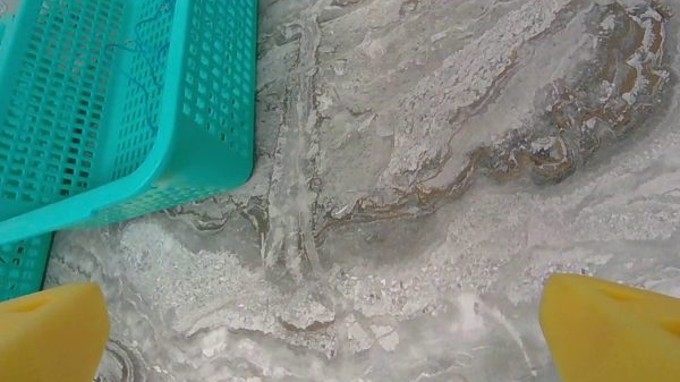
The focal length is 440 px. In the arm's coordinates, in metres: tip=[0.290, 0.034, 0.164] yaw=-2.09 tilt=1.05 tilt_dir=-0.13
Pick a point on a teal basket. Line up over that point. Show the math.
Teal basket: pixel (115, 117)
Where the gripper would land: (503, 332)
Error right in the image ≈ -0.341 m
Error up in the image ≈ 0.221 m
Image right, in the arm's axes = (cos(yaw), sin(yaw)) = (cos(-2.09), sin(-2.09)) = (-0.496, -0.868)
Image up, in the arm's axes = (-sin(yaw), cos(yaw)) = (0.868, -0.496)
Move = error right · image right + error up · image up = -0.341 · (-0.496, -0.868) + 0.221 · (0.868, -0.496) = (0.361, 0.186) m
Target = tip + move = (0.290, 0.034) + (0.361, 0.186) = (0.651, 0.220) m
Distance to move = √(0.361² + 0.186²) = 0.406 m
Lined up before the move (within 0.02 m)? 0.406 ≥ 0.02, so no
